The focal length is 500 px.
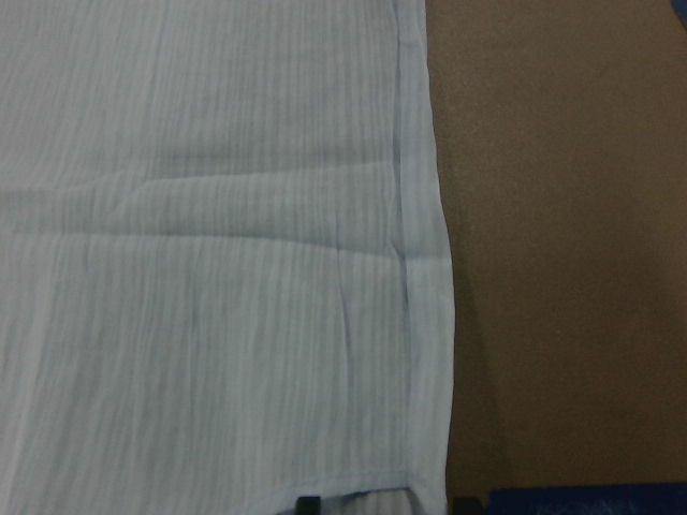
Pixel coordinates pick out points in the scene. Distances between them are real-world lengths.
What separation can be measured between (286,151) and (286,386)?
101 mm

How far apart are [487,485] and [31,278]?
0.19 meters

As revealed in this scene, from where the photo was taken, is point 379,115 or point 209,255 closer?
point 209,255

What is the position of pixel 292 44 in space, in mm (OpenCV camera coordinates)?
(-26, -103, 242)

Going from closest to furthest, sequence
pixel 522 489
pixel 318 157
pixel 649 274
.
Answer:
pixel 522 489, pixel 649 274, pixel 318 157

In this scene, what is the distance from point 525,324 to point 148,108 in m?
0.19

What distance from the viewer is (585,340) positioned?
178 millimetres

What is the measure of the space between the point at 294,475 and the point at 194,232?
0.339 feet

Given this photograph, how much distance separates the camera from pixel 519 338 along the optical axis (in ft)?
0.59

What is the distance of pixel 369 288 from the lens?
0.19 meters

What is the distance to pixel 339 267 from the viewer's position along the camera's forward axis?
195 mm

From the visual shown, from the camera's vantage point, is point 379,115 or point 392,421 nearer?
point 392,421

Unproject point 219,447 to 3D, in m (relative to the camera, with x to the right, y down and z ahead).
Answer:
(-0.044, 0.067, 0.174)

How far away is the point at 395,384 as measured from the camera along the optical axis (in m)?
0.18

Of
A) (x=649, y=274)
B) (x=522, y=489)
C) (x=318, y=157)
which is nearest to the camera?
(x=522, y=489)

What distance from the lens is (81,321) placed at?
0.640ft

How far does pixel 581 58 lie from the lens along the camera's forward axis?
22.6 cm

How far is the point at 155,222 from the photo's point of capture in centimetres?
20.9

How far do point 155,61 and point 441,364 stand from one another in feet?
0.65

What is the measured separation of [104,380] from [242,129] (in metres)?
0.12

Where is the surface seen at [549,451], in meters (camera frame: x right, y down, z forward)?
(0.068, 0.065, 0.165)

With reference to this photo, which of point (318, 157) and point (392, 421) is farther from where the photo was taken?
point (318, 157)

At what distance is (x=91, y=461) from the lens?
0.17 m
